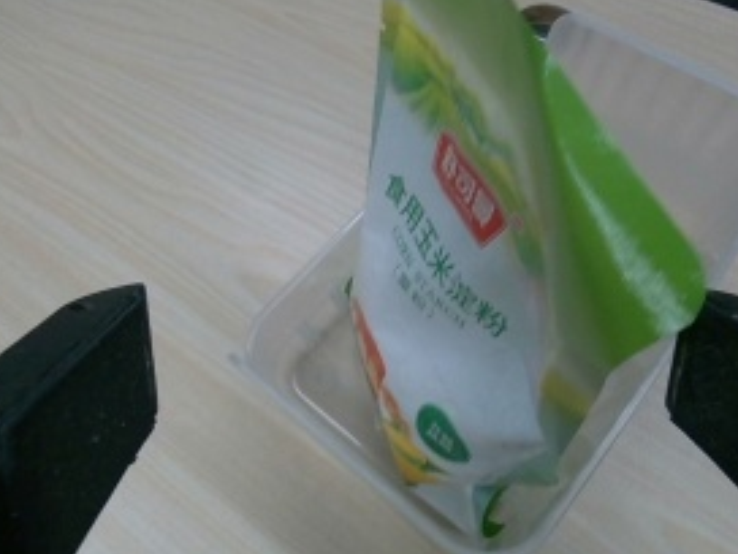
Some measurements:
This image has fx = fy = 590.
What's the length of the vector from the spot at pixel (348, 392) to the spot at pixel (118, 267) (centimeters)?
15.7 cm
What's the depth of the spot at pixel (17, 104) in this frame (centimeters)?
40.8 cm
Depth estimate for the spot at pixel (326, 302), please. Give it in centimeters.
31.4 cm
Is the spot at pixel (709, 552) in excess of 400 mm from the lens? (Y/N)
N
